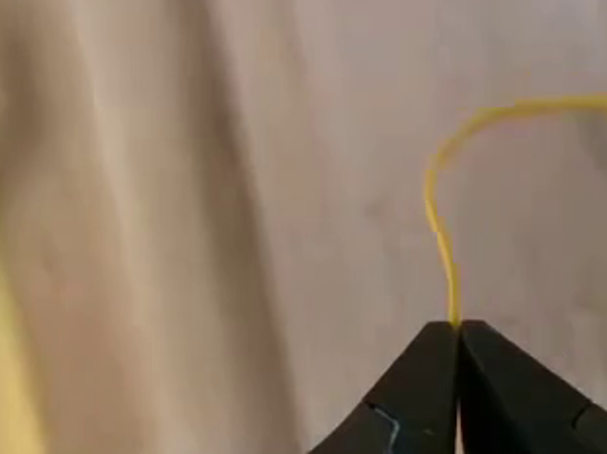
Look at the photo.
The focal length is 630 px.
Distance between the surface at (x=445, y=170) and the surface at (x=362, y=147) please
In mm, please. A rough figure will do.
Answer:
20mm
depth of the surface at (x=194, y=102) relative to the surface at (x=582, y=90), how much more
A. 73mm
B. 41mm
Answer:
B
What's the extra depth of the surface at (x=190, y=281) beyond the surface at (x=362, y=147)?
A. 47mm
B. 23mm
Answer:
B
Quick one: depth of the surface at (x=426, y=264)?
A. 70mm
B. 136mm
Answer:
B
